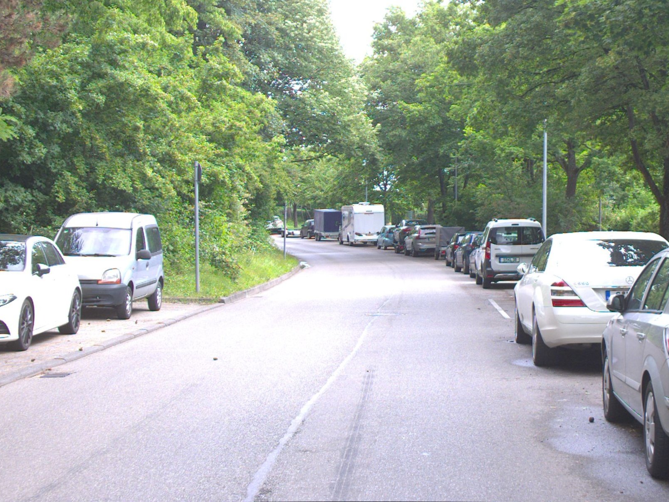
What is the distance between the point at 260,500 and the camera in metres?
8.06

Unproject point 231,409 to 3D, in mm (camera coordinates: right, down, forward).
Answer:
(-880, 1347, 12277)

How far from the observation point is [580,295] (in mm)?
15094

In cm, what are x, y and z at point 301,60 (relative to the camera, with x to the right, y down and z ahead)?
(-146, -845, 6388)

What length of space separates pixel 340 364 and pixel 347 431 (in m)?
5.22

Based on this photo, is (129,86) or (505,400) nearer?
(505,400)

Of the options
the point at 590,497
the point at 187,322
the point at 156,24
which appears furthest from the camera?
the point at 156,24

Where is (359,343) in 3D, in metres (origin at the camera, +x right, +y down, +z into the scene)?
(0.34, 1.24, 19.27)

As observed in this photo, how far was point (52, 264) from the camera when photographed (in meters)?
18.9

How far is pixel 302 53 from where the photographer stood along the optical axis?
64.0m

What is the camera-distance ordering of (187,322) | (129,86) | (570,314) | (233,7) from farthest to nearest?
(233,7) > (129,86) > (187,322) > (570,314)

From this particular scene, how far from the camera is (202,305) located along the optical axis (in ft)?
94.1

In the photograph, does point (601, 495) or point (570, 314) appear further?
point (570, 314)

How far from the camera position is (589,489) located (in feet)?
27.8

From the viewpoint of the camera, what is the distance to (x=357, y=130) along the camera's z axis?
214 ft

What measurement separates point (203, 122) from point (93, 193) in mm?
7467

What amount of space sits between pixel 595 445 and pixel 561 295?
16.9 feet

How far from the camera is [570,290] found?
15.1 metres

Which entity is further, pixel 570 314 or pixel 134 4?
pixel 134 4

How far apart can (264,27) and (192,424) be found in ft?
174

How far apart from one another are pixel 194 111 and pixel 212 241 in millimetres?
3926

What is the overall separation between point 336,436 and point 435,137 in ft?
203

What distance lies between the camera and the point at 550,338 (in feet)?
51.9
